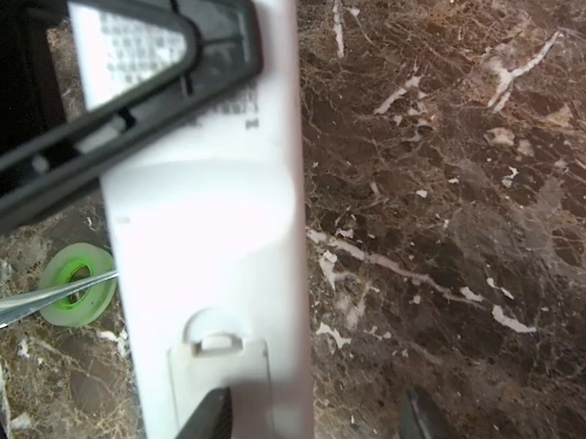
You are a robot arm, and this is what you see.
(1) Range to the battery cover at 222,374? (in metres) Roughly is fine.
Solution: About 0.10 m.
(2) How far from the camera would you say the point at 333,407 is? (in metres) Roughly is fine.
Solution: About 0.20 m.
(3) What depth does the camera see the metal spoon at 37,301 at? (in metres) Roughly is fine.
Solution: About 0.25 m.
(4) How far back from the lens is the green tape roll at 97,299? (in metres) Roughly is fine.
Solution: About 0.25 m.
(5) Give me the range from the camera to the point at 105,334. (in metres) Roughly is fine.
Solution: About 0.25 m.
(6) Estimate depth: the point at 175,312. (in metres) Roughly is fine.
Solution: About 0.09 m.
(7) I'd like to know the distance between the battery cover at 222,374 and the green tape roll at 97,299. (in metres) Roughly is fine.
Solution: About 0.19 m.
